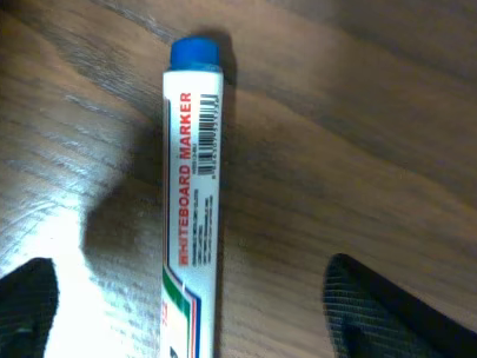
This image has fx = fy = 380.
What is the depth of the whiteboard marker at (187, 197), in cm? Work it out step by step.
Real span ≈ 1.4 cm
Edges: (163, 197), (217, 198)
Span in the image = √((217 − 163)² + (198 − 197)²) = 54 px
Depth = focal length × real span / span in the image = 380 × 1.4 / 54 = 9.9 cm
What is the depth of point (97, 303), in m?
0.118
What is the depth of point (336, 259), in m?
0.089
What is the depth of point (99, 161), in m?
0.116
